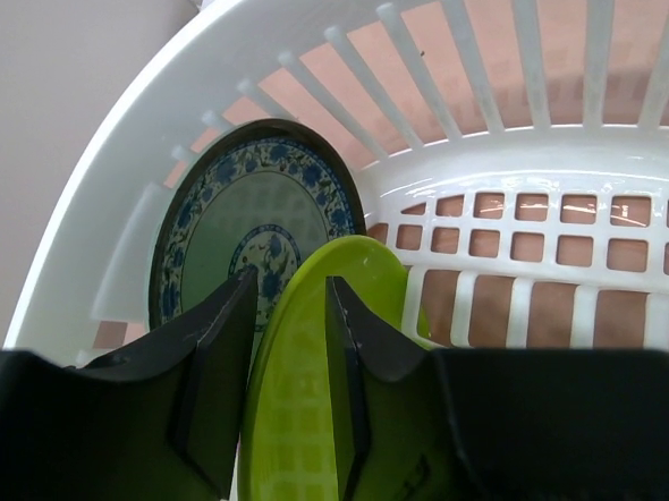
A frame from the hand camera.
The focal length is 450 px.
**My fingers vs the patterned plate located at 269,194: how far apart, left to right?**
Left by 1.3cm

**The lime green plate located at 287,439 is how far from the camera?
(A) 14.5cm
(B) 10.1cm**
A

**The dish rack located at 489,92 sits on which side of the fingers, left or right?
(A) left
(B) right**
B

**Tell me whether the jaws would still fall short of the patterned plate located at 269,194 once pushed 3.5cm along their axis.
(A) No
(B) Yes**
B

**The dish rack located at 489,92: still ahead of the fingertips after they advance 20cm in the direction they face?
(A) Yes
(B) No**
B

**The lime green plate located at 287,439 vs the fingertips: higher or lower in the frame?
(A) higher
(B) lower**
B

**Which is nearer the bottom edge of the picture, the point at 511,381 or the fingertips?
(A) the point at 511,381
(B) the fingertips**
A

